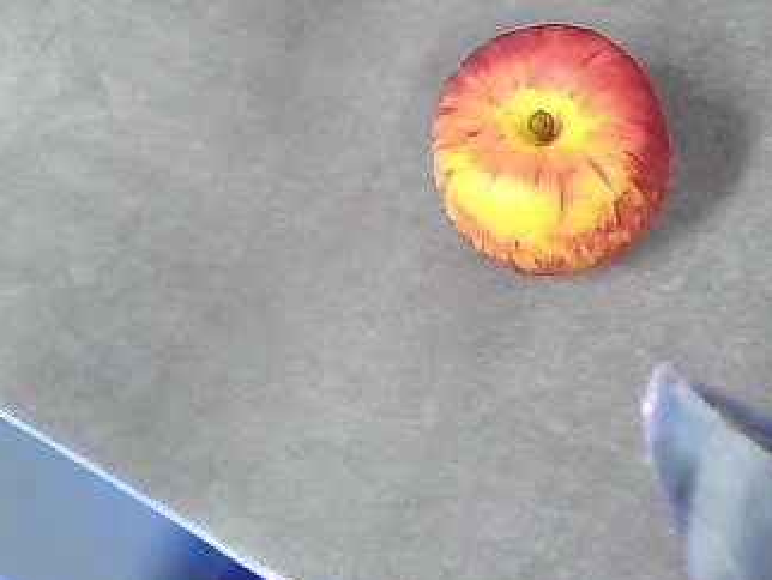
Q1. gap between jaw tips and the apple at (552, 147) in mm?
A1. roughly 187 mm

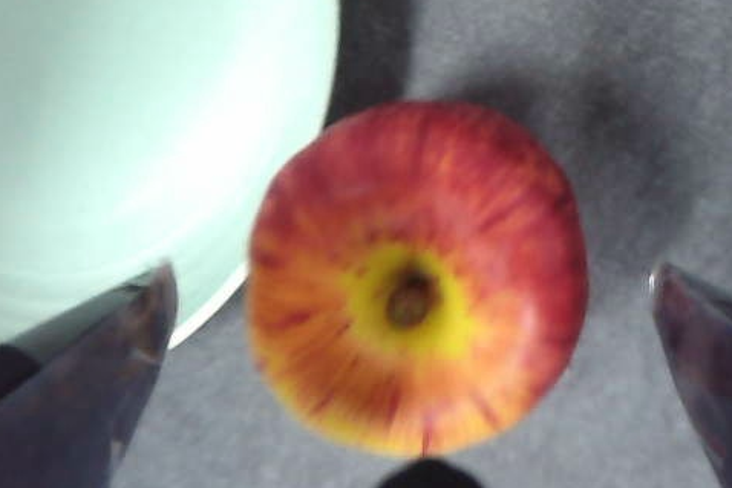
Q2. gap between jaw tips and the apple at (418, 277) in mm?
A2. roughly 12 mm

